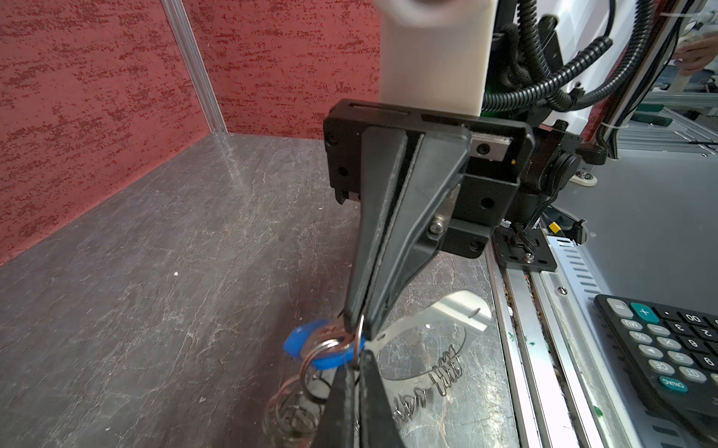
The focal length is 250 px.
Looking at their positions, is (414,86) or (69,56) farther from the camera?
(69,56)

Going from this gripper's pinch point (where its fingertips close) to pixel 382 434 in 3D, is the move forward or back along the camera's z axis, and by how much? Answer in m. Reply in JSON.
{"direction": "back", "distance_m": 0.034}

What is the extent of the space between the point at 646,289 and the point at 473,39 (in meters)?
0.40

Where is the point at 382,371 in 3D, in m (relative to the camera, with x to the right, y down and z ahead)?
(0.026, 0.141, 0.254)

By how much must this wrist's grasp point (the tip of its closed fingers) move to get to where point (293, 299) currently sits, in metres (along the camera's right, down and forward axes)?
(-0.080, 0.042, 0.224)

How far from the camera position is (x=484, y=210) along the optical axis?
0.431ft

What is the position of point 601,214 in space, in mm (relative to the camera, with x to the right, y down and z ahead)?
(402, -12, 412)

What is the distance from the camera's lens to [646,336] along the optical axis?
0.797 ft

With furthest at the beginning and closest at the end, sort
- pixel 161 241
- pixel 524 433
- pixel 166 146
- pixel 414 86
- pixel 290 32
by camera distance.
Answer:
pixel 166 146 → pixel 290 32 → pixel 161 241 → pixel 524 433 → pixel 414 86

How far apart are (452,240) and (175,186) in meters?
0.58

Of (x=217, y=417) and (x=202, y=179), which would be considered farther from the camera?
(x=202, y=179)

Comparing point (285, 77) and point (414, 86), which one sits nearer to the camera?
point (414, 86)

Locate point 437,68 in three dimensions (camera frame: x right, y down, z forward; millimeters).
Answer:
(36, -64, 113)

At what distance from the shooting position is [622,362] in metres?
0.25

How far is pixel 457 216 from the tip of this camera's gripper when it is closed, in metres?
0.09

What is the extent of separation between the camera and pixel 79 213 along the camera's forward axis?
1.600 ft

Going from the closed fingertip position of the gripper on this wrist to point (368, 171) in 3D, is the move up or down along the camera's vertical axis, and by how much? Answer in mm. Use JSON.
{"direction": "up", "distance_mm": 71}

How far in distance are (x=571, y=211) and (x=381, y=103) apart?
0.45 m

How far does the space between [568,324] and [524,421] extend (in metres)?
0.12

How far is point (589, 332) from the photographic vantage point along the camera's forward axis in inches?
10.71

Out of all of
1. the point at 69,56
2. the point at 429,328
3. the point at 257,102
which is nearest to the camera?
the point at 429,328

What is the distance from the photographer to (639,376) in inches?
8.74

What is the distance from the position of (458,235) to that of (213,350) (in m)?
0.28

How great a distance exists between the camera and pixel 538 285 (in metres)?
0.32

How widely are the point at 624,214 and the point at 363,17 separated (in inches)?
23.81

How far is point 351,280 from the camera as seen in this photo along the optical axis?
0.294 ft

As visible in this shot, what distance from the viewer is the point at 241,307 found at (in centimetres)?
31.4
